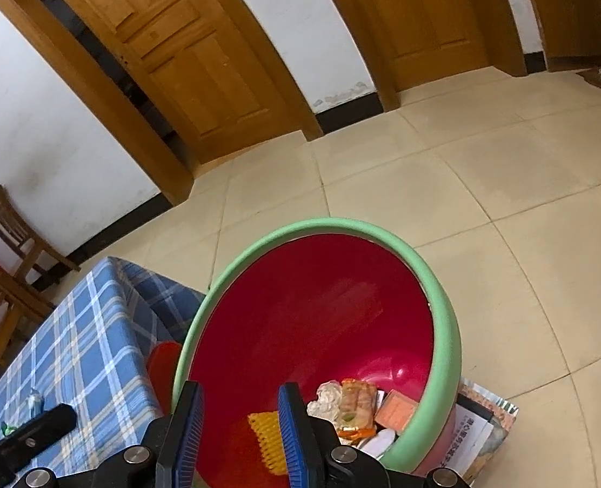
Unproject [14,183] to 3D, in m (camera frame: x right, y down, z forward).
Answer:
(-1.862, -0.523, 1.614)

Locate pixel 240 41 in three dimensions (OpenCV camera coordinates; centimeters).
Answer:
(-26.0, -110.2, 153.4)

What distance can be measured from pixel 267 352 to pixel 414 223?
0.791m

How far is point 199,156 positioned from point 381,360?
2.050 metres

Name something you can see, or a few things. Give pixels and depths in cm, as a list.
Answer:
- printed carton (486, 425): 31.5 cm
- tiled floor (521, 216): 85.4 cm
- red bin (306, 323): 37.2 cm

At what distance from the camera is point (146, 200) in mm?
1908

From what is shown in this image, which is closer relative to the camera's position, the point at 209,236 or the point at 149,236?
the point at 209,236

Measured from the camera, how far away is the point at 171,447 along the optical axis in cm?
7.1

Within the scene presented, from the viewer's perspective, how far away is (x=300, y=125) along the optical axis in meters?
1.709

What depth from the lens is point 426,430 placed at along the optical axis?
0.143m

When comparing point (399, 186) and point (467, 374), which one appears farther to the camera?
point (399, 186)

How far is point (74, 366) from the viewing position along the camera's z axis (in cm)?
28.7

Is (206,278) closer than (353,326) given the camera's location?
No

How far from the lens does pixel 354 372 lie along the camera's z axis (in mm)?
424

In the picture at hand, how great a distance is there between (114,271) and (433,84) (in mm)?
1922

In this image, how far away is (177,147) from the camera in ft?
7.330

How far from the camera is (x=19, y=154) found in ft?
4.946

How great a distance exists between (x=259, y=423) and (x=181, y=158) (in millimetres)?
2230
